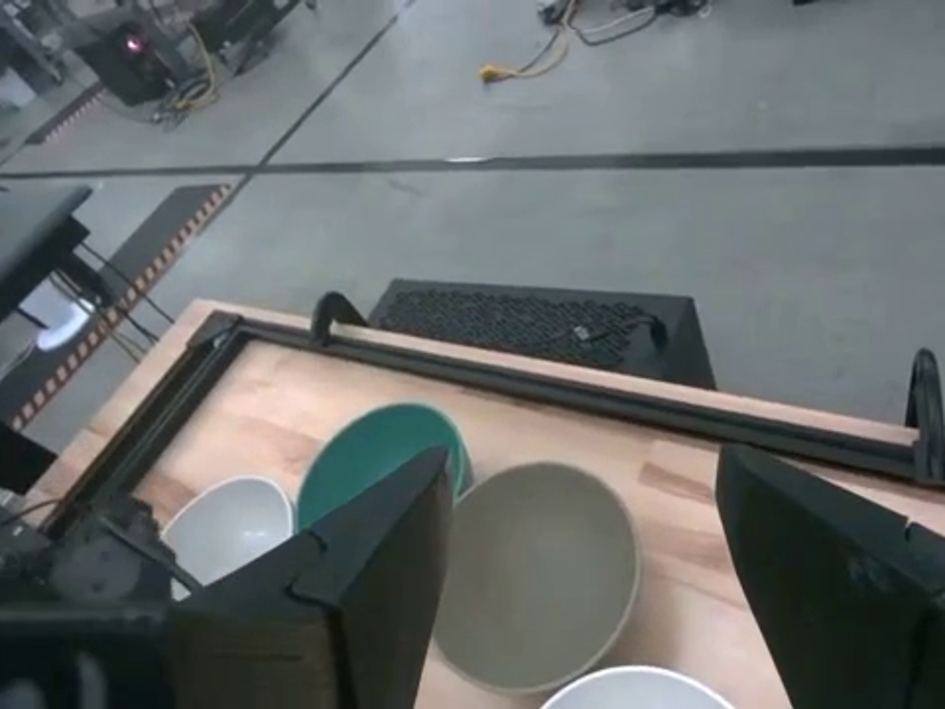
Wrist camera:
**gripper pushed 47 cm where it points... still short of the taupe grey bowl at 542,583?
a) No
b) Yes**
a)

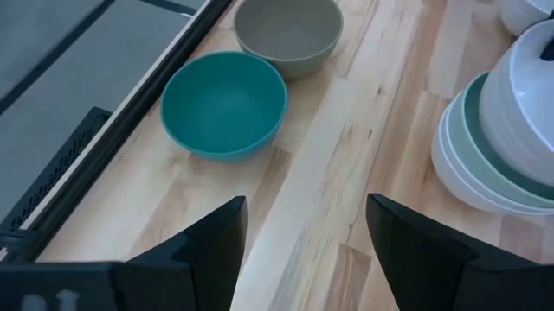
**gripper pushed 60 cm where it points... still short of the teal bowl at 223,95?
a) No
b) Yes**
a)

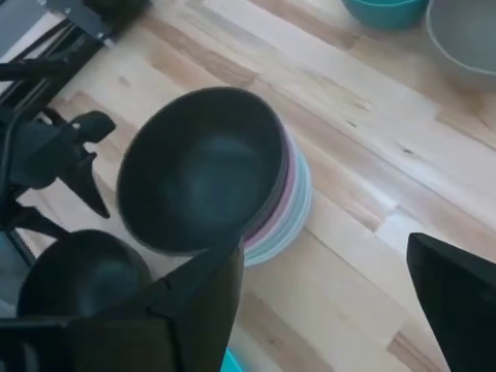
**gripper pushed 20 cm where it points... still short of the teal bowl at 376,16?
a) Yes
b) No**
a)

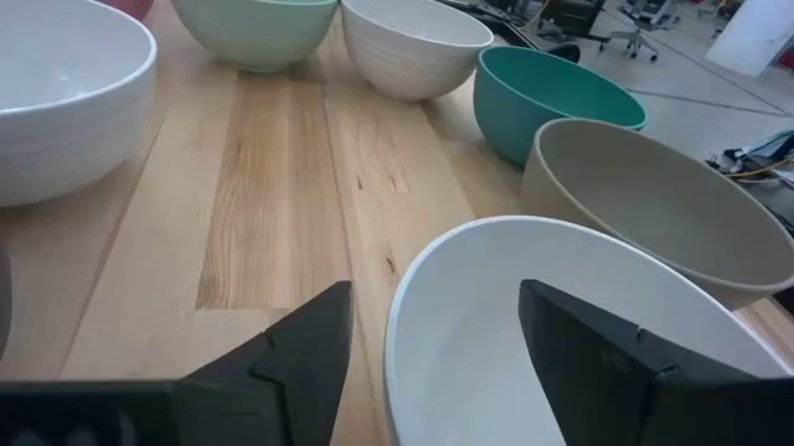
**gripper pushed 50 cm where it points... still short of the white bowl at 414,41?
a) No
b) Yes**
a)

